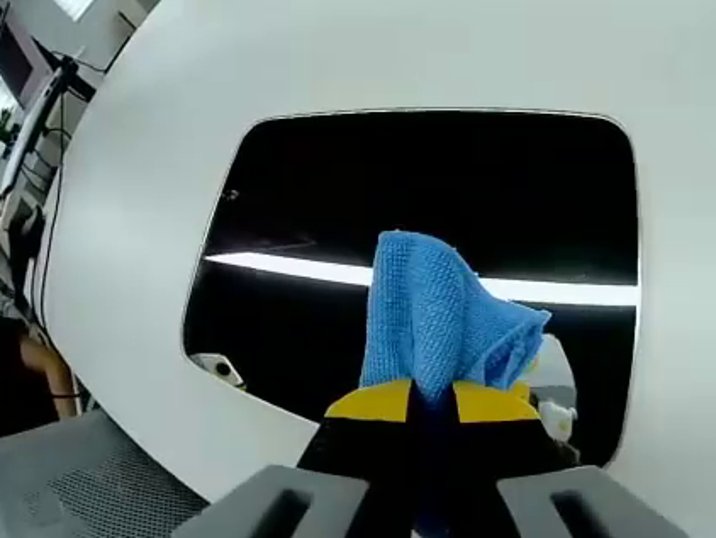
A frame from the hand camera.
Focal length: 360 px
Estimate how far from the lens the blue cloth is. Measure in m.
0.108 metres.
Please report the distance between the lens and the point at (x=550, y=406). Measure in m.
0.109 metres.
